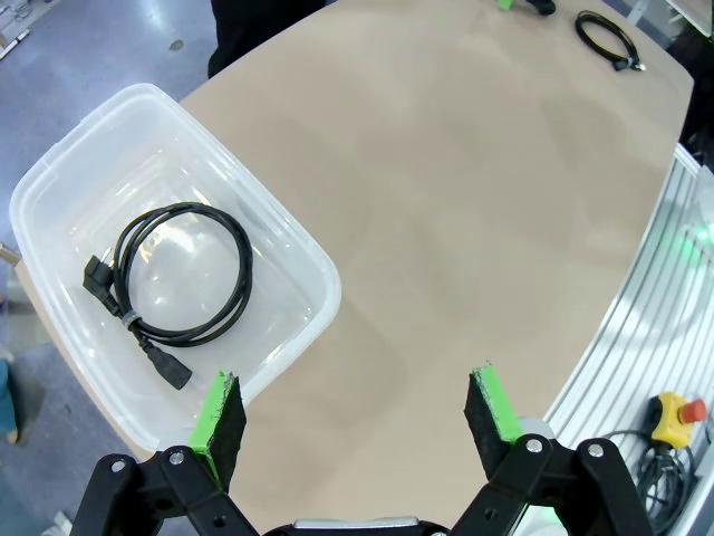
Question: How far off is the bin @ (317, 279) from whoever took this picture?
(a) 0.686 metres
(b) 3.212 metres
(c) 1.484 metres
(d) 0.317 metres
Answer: d

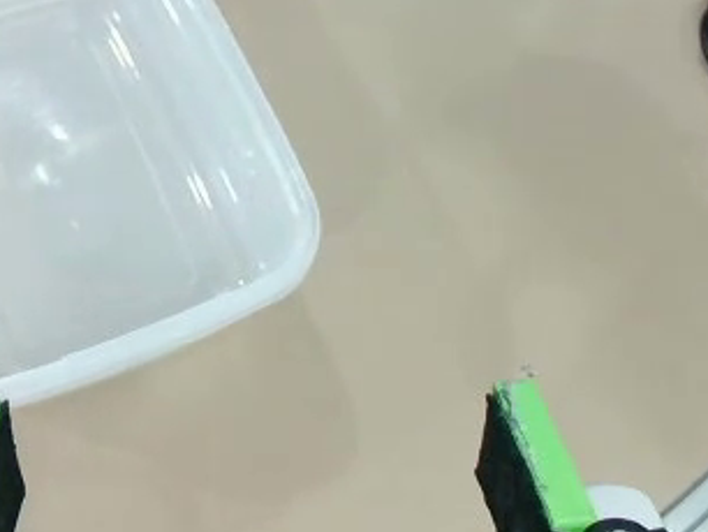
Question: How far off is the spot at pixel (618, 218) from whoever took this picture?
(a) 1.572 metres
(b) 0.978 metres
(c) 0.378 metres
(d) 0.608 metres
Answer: d

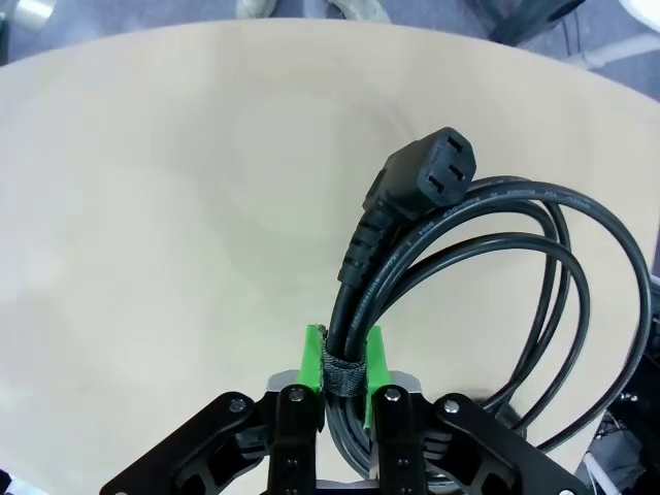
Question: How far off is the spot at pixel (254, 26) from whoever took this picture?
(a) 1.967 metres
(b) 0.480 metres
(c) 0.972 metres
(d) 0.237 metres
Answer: d

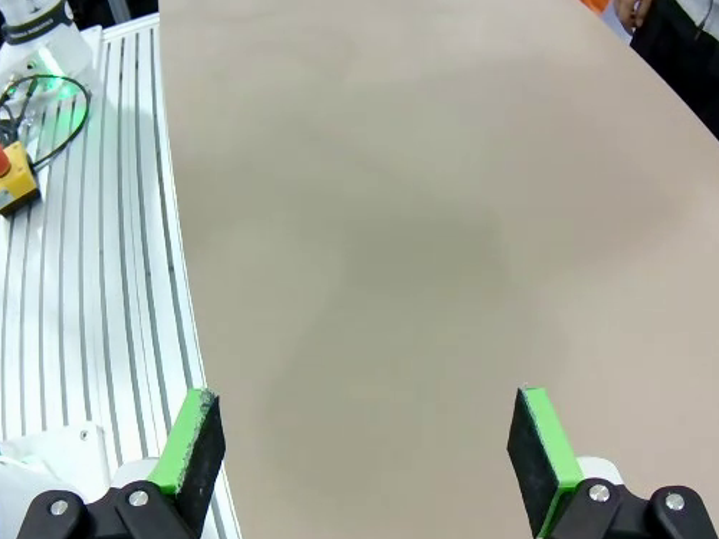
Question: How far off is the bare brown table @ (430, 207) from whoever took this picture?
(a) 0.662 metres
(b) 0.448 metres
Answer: b

